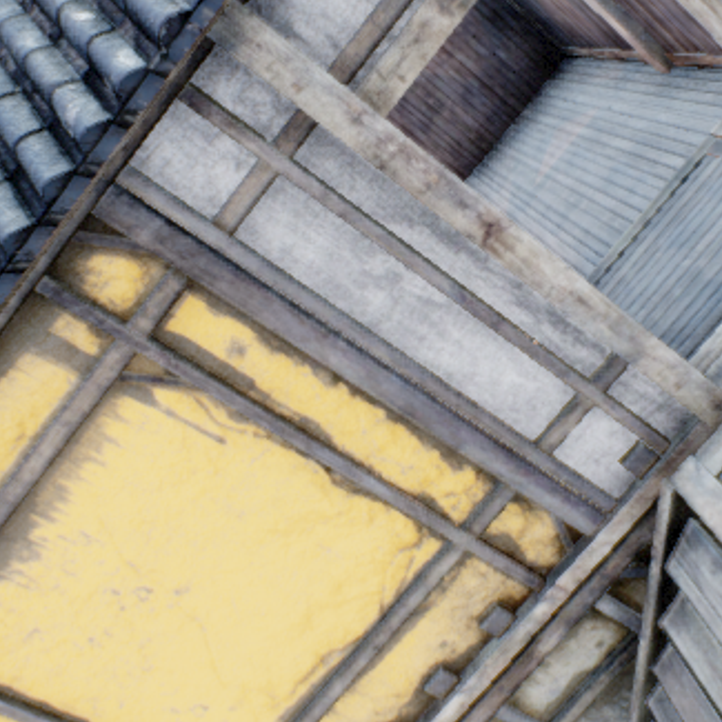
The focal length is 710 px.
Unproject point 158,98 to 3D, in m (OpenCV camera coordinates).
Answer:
(-0.69, -0.90, 2.35)

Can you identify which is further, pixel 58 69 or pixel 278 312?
pixel 278 312

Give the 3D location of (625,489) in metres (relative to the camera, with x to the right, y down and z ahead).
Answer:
(1.29, 0.60, 3.55)

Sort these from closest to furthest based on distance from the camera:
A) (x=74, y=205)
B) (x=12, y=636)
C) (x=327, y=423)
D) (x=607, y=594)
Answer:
(x=74, y=205), (x=327, y=423), (x=12, y=636), (x=607, y=594)

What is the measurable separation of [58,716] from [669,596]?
2.89 meters

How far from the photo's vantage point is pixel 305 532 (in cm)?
343

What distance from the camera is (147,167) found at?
2.64 m

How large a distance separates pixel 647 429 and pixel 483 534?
92 centimetres

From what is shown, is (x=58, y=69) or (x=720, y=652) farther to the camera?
(x=720, y=652)

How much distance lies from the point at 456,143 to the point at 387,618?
573 centimetres

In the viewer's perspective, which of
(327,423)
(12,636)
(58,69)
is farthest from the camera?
(12,636)

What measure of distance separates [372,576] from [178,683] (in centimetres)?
102

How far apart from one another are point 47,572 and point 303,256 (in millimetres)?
1772

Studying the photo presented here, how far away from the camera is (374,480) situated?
10.9ft

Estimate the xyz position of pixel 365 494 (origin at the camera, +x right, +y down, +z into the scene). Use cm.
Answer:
(3, 57, 338)

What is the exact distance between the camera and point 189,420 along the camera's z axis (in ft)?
10.2

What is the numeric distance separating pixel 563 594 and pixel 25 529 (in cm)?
247

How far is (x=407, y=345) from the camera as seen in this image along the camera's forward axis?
121 inches

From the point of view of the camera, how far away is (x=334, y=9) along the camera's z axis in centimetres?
245

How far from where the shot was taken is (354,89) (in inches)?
102

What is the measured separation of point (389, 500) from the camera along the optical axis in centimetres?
337

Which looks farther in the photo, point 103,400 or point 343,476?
point 343,476

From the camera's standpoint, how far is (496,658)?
150 inches
